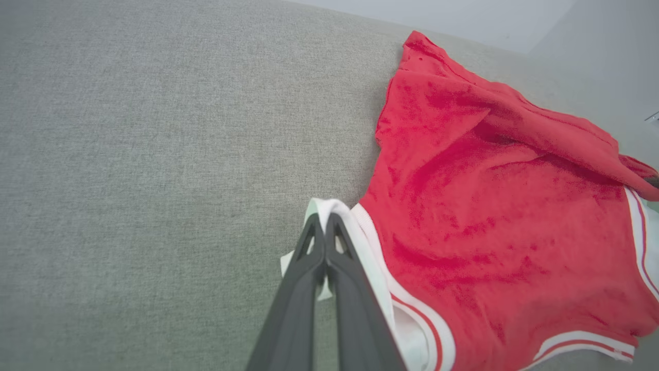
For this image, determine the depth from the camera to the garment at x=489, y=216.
It's roughly 21.8 centimetres from the lens.

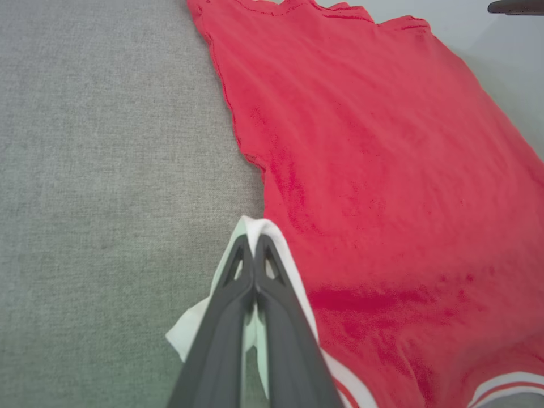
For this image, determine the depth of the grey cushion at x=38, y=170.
It's roughly 15.2 centimetres from the lens.

